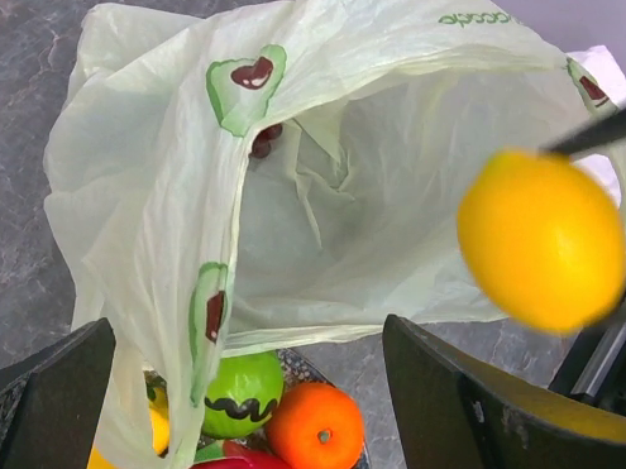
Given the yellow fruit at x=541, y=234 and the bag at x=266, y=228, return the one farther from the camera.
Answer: bag
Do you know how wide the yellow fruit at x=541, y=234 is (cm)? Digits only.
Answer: 7.9
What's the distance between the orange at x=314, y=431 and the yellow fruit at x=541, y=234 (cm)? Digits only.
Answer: 22.2
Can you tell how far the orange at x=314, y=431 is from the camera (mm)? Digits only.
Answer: 364
